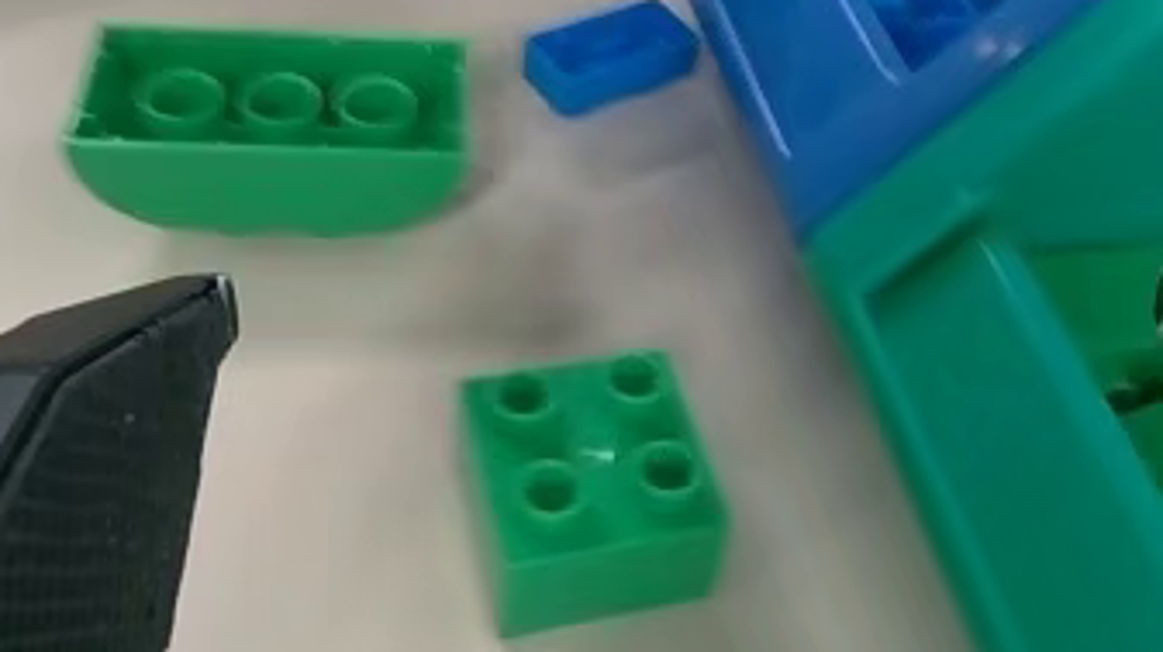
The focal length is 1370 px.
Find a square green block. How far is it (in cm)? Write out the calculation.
Pixel: (595, 498)
Opposite edges: (573, 365), (620, 615)
Size in the image = √((620 − 573)² + (615 − 365)²) = 254 px
True size ≈ 3.5 cm
Depth = focal length × true size / size in the image = 1370 × 3.5 / 254 = 18.9 cm
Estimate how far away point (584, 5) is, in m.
0.290
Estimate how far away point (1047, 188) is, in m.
0.190
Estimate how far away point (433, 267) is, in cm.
23.3
